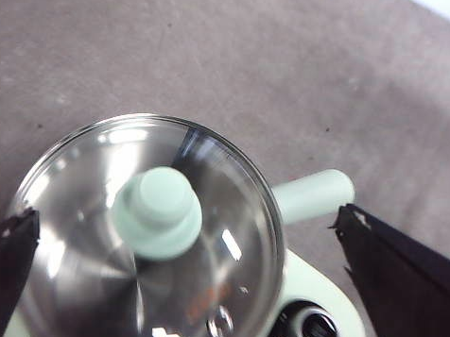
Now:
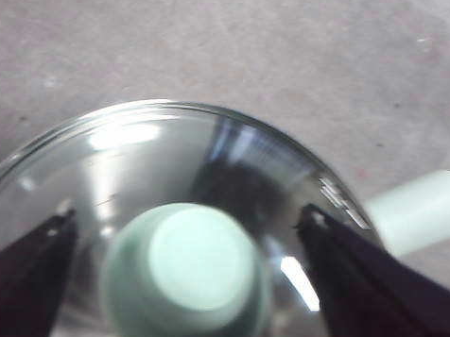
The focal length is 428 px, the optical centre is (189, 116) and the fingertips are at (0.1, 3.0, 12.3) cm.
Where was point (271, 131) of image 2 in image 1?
[221, 138]
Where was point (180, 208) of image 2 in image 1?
[157, 167]
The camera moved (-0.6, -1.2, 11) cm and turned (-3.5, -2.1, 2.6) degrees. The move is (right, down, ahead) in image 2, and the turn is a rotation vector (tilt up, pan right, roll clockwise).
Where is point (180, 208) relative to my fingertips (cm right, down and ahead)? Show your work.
Same point in image 1: (157, 167)
Lens distortion: small
With the camera's turn undone = (157, 167) rotated by (3.5, 2.1, -2.6) degrees = (175, 142)
Disparity in y = 142 − 208 = -66 px
Pixels from centre = 142 − 116 = 26 px
Depth = (focal length × move down − pixels from centre × move ahead) / disparity = (428 × (-1.2) − 26 × 11) / (-66) = (-513.6 − 286) / (-66) = -799.6 / (-66) = 12.1 cm
Right of the camera = (x − centre x) × depth / focal length = (180 − 189) × 12.1 / 428 = -0.3 cm
Down from the camera = (y − centre y) × depth / focal length = (208 − 116) × 12.1 / 428 = 2.6 cm
From the fingertips = (right, down, depth) − fingertips = (-0.3, 2.6, 12.1) − (0.1, 3.0, 12.3) = (-0.4, -0.4, -0.2) cm
Would closing now pinch that exact spot? yes
